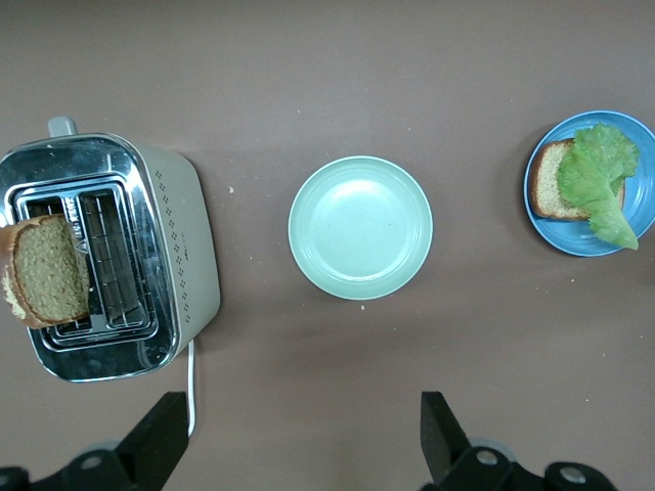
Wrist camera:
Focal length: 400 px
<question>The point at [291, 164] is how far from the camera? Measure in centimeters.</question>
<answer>55.7 cm</answer>
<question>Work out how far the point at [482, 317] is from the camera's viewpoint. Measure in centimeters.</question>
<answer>58.6 cm</answer>
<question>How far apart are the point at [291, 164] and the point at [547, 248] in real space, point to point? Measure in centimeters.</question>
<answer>38.8 cm</answer>
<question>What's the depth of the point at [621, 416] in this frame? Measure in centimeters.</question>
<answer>60.6 cm</answer>
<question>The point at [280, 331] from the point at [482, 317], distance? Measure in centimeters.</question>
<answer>30.0 cm</answer>
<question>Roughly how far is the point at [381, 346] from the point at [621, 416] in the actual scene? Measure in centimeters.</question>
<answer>39.0 cm</answer>
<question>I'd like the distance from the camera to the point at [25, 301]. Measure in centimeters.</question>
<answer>34.8 cm</answer>
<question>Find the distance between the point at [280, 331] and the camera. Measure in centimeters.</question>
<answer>58.9 cm</answer>
